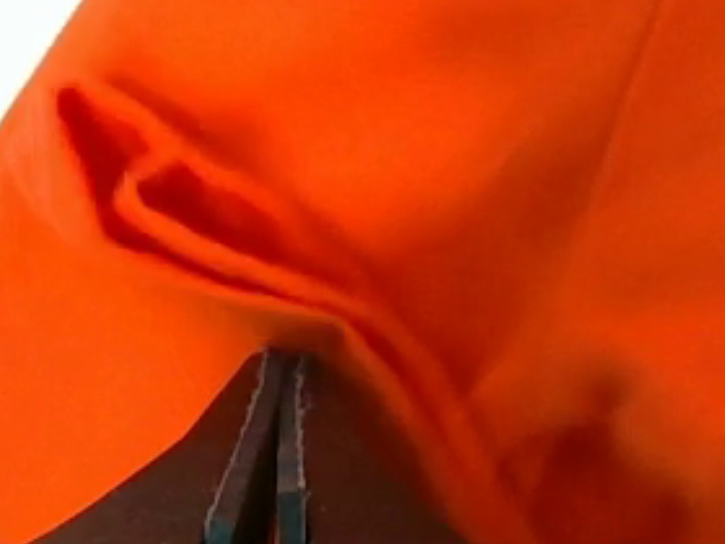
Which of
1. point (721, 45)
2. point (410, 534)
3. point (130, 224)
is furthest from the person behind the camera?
point (130, 224)

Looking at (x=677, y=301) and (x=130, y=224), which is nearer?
(x=677, y=301)

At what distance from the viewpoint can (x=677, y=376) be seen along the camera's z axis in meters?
0.132

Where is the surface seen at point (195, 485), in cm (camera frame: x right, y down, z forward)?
(-1.6, 2.0, 9.4)

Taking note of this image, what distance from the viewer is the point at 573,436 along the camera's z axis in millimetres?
139

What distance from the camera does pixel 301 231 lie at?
14.5 cm

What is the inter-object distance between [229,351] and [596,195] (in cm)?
5.8

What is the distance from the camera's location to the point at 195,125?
0.496ft

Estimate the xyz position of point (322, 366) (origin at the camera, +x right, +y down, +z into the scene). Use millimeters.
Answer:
(-6, 13, 139)

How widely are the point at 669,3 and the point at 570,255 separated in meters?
0.034

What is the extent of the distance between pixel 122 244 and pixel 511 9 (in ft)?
0.216

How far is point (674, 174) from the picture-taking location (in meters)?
0.131

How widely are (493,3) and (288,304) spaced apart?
4.9 centimetres

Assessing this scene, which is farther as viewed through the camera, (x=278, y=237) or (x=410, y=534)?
(x=278, y=237)

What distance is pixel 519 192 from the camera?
0.138 metres

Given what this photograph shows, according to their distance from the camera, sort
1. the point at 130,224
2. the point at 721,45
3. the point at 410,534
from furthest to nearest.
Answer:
the point at 130,224, the point at 721,45, the point at 410,534

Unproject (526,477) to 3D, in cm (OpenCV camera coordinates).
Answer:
(2.3, 2.9, 14.2)

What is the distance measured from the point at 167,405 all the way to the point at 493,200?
6.2cm

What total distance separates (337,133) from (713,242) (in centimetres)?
5.3

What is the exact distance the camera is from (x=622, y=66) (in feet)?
0.431

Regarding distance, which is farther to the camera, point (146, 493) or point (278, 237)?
point (278, 237)

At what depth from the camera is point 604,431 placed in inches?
5.40

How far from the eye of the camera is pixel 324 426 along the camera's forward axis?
113 millimetres
